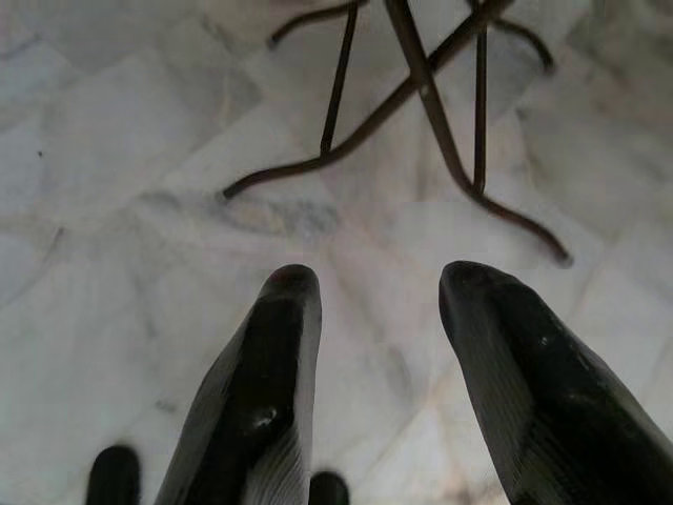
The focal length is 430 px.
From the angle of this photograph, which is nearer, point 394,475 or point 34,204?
point 394,475

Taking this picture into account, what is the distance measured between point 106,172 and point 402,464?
2.499ft

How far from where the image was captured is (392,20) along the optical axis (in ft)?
1.354

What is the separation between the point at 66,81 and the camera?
36.24 inches

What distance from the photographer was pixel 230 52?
0.953 m

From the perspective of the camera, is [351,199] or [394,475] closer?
[394,475]

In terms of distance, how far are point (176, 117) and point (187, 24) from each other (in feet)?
0.891

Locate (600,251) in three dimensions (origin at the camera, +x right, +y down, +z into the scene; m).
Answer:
(0.512, 0.012, 0.796)

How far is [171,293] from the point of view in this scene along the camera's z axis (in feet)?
2.390

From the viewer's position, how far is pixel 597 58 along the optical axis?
94.8 centimetres

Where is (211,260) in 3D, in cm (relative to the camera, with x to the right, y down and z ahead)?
(-21.7, 2.6, 75.4)

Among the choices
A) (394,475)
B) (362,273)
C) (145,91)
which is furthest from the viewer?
(145,91)

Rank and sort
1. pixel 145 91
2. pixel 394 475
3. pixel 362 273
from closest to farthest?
1. pixel 394 475
2. pixel 362 273
3. pixel 145 91

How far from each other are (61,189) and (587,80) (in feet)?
3.715

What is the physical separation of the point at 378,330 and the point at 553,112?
615 millimetres

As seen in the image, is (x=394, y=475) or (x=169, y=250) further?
(x=169, y=250)

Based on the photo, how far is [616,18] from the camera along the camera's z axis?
0.995 meters

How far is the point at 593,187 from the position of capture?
838 mm

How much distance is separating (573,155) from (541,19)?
376mm

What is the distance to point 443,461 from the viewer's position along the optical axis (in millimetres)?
624

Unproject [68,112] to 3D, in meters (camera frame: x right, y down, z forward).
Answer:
(-0.559, -0.283, 0.891)

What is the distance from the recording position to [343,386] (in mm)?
667

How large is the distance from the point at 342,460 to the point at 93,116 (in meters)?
0.831
